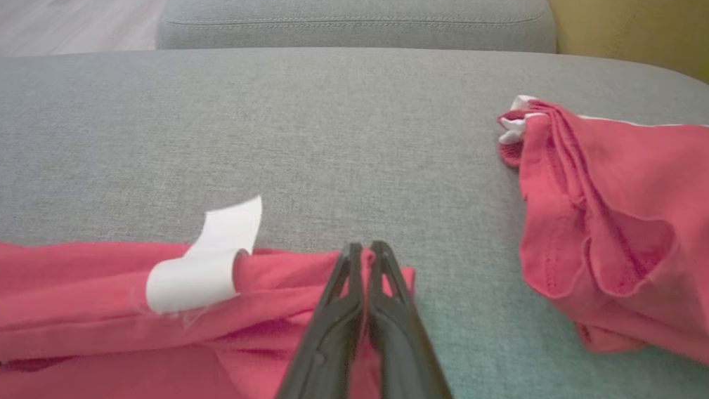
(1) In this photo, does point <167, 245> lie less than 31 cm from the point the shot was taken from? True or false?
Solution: True
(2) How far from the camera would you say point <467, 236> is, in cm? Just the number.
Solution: 17.5
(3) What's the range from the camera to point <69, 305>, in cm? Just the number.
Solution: 12.0
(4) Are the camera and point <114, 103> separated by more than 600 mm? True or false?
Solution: False
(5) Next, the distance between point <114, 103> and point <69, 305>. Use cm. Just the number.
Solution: 19.1
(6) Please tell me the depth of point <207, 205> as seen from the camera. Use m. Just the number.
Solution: 0.189
